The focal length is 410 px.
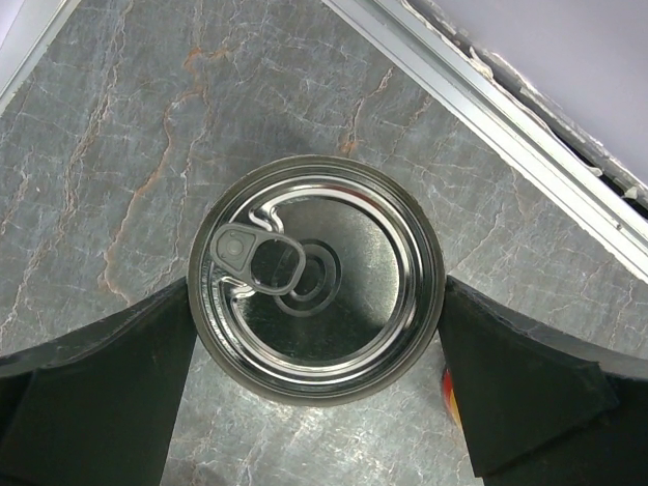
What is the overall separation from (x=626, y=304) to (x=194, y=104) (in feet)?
0.953

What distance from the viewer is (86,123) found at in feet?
0.758

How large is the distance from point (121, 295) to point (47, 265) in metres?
0.048

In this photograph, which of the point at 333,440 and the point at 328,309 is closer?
the point at 328,309

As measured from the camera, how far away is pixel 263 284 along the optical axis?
0.137m

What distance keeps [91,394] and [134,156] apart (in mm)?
187

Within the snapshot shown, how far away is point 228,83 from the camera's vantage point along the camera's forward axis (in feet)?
0.755

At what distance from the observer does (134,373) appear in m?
0.096

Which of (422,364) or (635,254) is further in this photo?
(635,254)

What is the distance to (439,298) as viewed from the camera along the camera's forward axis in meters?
0.135

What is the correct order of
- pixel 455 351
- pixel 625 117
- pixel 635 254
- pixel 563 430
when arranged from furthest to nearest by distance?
pixel 635 254 > pixel 625 117 > pixel 455 351 > pixel 563 430

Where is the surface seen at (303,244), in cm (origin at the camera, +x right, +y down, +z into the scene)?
(-0.7, 0.0, 13.9)

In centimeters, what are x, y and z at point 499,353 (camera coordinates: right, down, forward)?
(4.2, 2.7, 9.7)

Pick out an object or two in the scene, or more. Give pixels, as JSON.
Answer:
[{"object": "metal rail", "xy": [508, 149]}]

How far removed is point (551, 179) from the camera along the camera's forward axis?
0.952ft

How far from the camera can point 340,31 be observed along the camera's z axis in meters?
0.228

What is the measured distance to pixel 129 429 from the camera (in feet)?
0.306

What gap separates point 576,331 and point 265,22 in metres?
0.265
